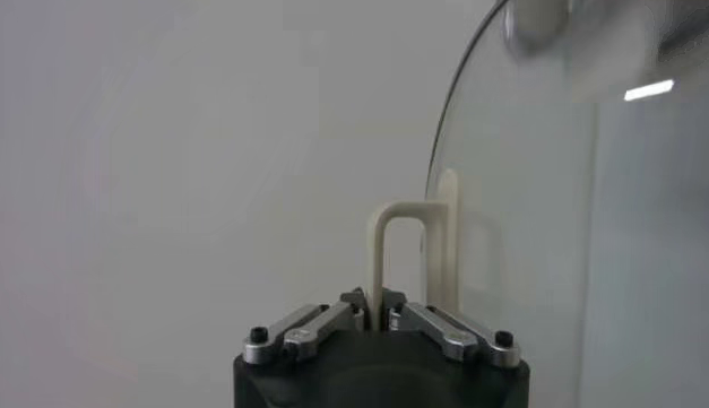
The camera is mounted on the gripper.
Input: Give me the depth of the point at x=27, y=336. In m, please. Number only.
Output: 0.563
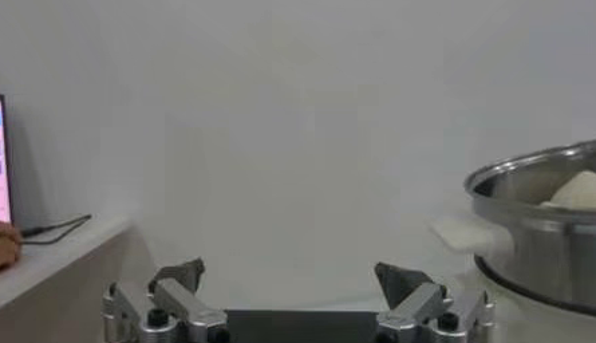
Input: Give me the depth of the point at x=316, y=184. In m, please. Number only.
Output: 0.716
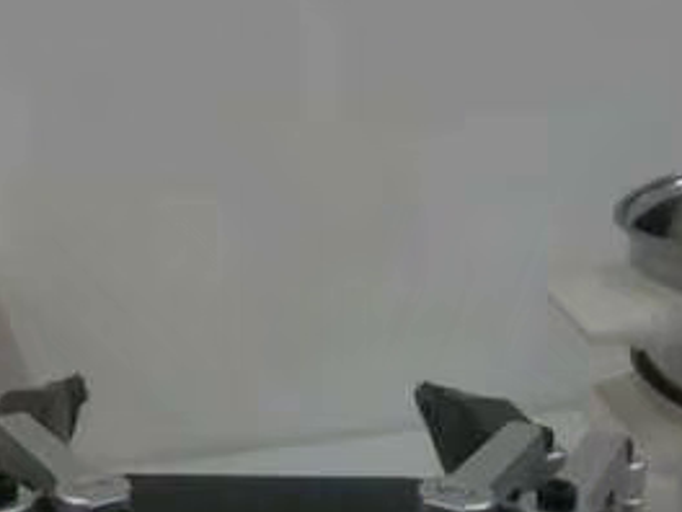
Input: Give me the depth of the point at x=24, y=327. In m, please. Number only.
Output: 0.754
